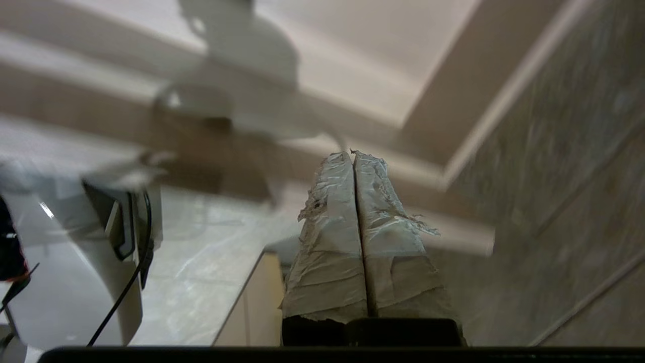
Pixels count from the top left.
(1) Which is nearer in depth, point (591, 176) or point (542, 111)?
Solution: Point (591, 176)
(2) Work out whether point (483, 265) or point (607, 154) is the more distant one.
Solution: Point (483, 265)
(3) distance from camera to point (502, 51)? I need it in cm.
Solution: 33.8 cm
